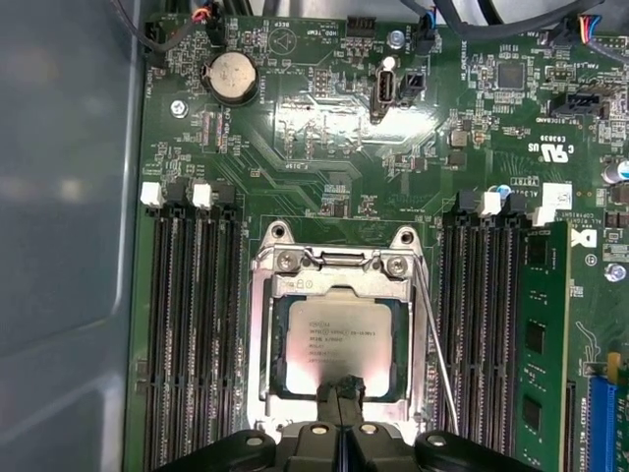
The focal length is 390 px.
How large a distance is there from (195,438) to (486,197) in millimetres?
159

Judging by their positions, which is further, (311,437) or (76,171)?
(76,171)

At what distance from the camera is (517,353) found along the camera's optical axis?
165mm

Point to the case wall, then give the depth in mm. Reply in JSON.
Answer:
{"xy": [69, 246], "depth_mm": 131}

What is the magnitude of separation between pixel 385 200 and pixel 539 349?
0.09 m

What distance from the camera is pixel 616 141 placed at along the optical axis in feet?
0.57

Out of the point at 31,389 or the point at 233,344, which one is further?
the point at 233,344

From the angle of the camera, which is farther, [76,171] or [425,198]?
[425,198]

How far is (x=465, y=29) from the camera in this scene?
0.520 feet

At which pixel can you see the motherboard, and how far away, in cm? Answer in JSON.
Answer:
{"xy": [324, 148], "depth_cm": 17.3}

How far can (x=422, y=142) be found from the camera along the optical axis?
0.568 ft

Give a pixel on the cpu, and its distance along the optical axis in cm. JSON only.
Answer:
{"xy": [339, 339], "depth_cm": 16.3}

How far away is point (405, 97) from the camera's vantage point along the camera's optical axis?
0.570 feet

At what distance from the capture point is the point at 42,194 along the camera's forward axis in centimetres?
11.7

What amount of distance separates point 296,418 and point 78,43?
16.0 cm

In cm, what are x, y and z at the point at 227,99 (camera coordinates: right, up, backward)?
(-3.7, 6.2, -16.9)

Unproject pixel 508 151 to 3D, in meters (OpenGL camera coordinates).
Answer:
(0.087, 0.040, -0.173)

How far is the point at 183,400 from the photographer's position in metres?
0.17

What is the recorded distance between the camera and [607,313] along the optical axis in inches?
6.75

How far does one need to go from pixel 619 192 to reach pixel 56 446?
0.802 ft
